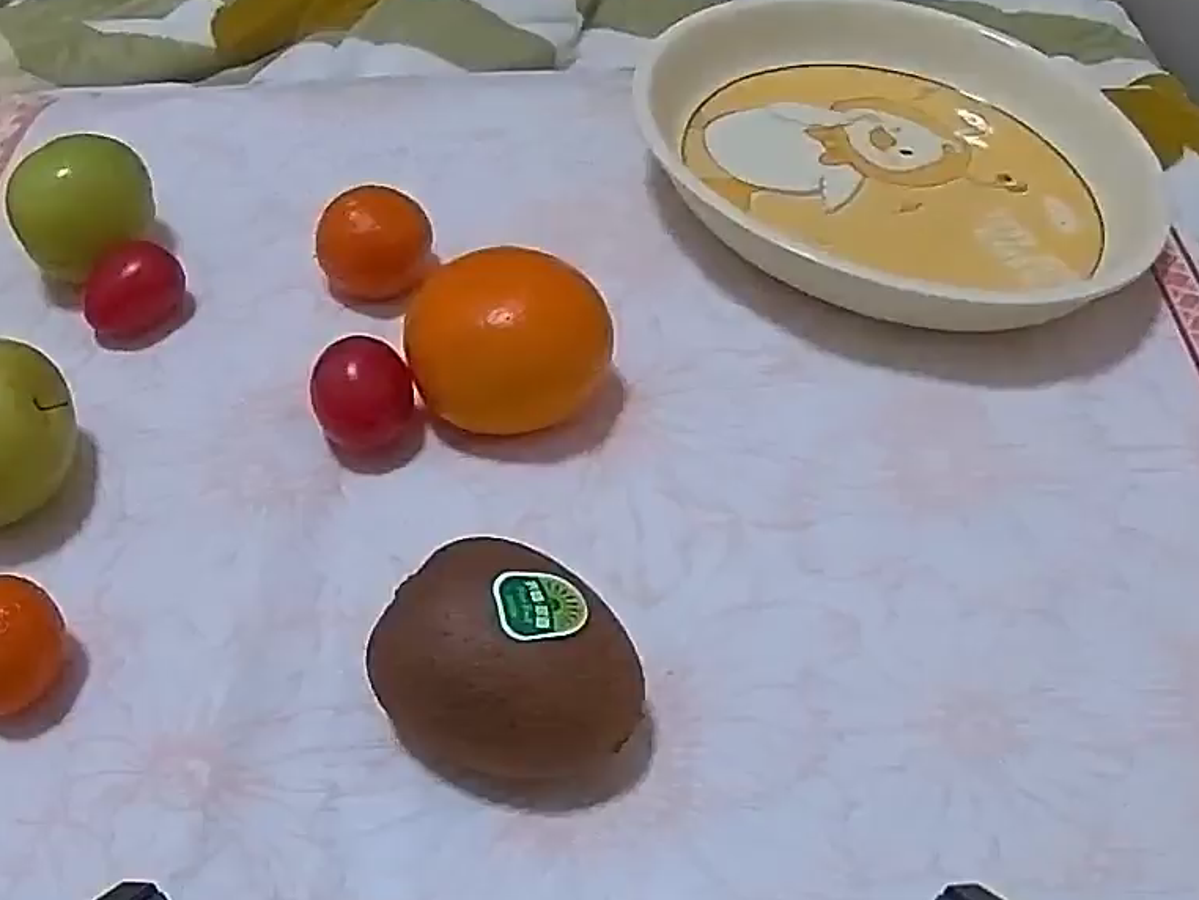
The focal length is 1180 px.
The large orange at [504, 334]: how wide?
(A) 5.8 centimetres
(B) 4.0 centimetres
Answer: (A) 5.8 centimetres
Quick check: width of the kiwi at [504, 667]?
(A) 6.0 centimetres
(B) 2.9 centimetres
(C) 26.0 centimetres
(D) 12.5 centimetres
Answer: (A) 6.0 centimetres
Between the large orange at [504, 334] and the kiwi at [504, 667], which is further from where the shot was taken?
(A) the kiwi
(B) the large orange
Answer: (B) the large orange
